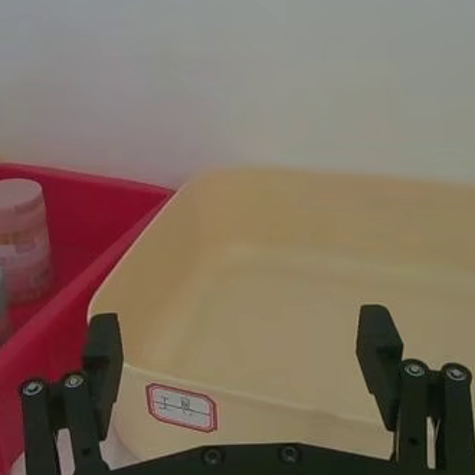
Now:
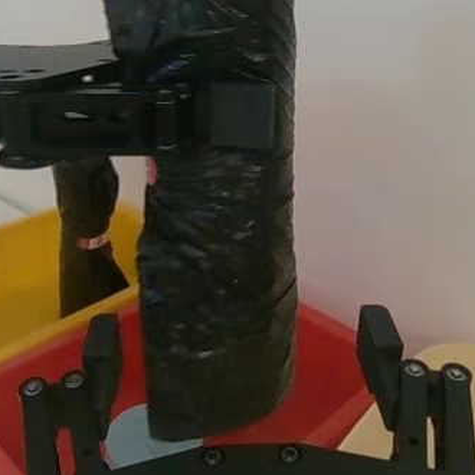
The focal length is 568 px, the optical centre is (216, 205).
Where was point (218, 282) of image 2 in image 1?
moved
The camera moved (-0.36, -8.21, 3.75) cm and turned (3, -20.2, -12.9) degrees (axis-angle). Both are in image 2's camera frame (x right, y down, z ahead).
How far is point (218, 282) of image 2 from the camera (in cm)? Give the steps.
Same point in image 1: it moved, so can't triangulate
Depth ≈ 17.5 cm
